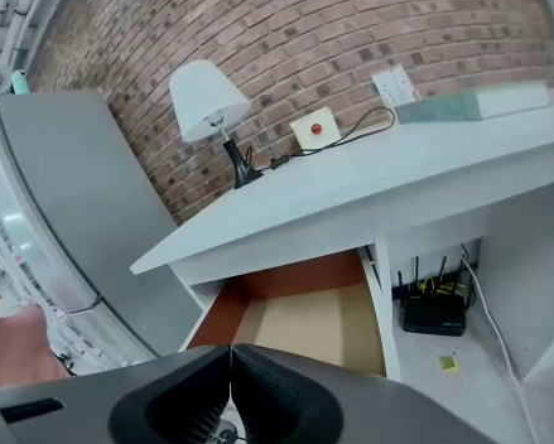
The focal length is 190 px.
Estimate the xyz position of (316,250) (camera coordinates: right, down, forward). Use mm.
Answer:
(47, 33, 228)

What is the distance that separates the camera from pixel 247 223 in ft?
0.545

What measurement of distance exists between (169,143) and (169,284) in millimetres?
608

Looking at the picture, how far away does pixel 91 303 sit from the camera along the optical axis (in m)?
0.348

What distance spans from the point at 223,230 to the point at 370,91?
2.331ft

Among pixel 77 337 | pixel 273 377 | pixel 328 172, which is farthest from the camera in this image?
pixel 77 337

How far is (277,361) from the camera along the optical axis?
7.7cm

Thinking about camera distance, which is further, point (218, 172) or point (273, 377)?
point (218, 172)

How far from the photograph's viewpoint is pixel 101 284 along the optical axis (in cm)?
40.4

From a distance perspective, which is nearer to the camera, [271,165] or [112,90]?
[271,165]

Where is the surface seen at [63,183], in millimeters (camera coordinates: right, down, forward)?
(-651, -153, 378)

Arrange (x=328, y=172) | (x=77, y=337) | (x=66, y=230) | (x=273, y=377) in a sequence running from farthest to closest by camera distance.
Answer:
(x=77, y=337) → (x=66, y=230) → (x=328, y=172) → (x=273, y=377)

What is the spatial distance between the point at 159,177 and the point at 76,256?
54.1 centimetres

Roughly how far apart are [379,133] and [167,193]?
2.835ft

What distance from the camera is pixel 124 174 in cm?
61.9

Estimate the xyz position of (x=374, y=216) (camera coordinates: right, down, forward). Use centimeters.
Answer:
(10.2, -0.8, 20.0)

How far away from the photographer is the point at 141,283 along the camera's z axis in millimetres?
540

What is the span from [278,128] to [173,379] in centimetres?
73.7

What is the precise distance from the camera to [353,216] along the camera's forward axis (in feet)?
0.666

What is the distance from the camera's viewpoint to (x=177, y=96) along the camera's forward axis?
16.66 inches

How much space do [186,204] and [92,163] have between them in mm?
440

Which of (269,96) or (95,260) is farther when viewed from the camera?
(269,96)

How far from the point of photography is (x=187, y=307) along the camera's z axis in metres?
0.689
